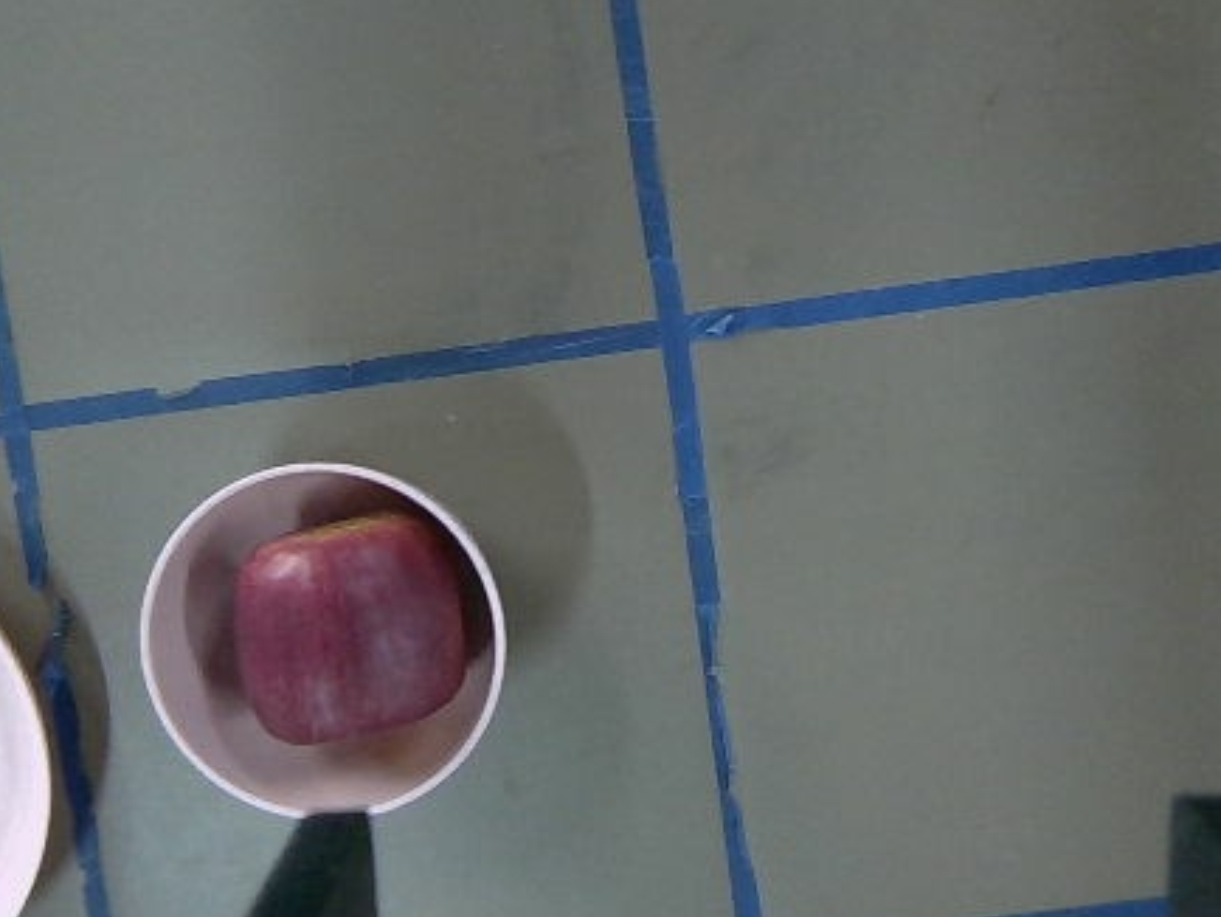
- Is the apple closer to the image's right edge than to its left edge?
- no
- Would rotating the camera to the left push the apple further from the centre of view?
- no
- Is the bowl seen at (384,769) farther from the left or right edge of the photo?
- right
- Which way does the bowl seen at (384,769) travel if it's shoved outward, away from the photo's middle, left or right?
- left
